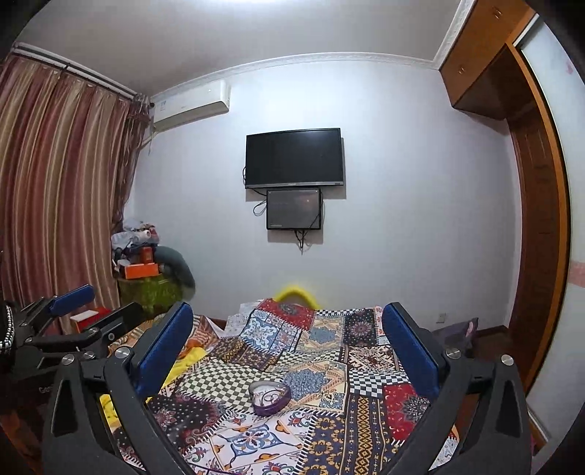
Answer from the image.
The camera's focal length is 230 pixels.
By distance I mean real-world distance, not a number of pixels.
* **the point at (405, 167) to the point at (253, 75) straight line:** 1.6 meters.
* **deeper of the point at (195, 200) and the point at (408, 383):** The point at (195, 200).
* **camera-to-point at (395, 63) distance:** 1.4 meters.
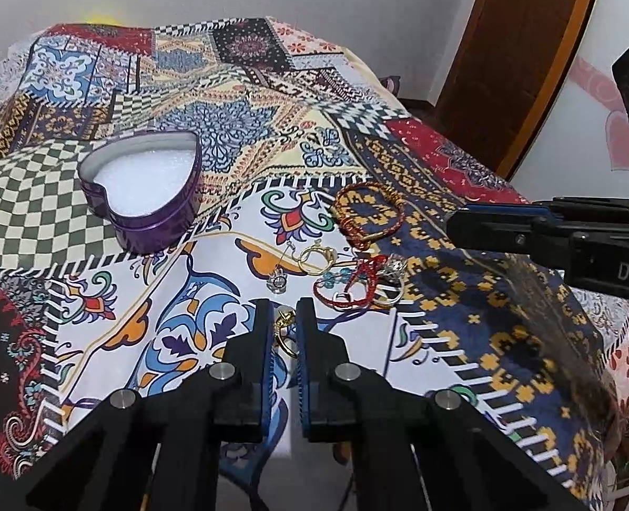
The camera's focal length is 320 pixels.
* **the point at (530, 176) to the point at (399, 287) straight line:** 1.2 meters.
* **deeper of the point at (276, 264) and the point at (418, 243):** The point at (418, 243).
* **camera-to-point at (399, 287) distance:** 0.2 meters.
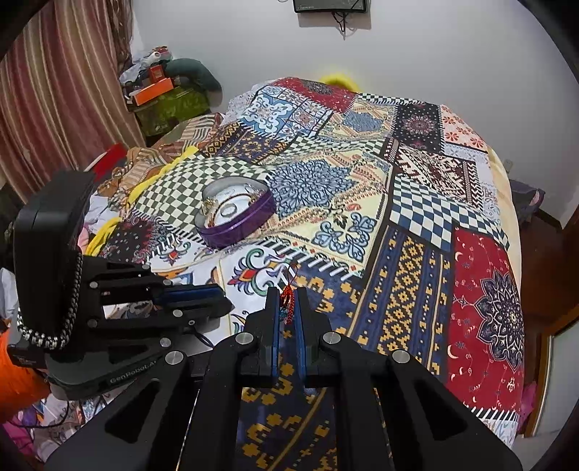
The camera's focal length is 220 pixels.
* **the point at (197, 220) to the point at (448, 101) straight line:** 1.4 meters.
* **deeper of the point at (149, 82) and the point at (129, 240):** The point at (149, 82).
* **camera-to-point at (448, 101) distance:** 0.8 meters.
